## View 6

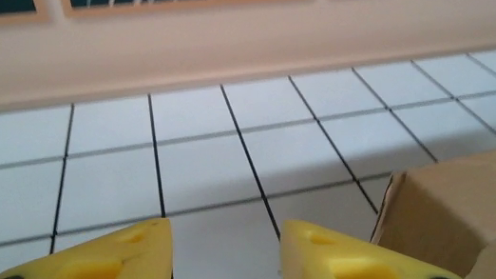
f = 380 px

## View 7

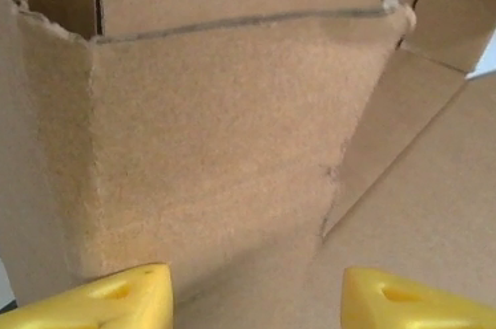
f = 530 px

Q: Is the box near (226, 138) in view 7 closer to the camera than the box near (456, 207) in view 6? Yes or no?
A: yes
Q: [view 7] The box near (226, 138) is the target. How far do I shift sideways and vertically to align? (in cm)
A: left by 0.5, up by 2.8
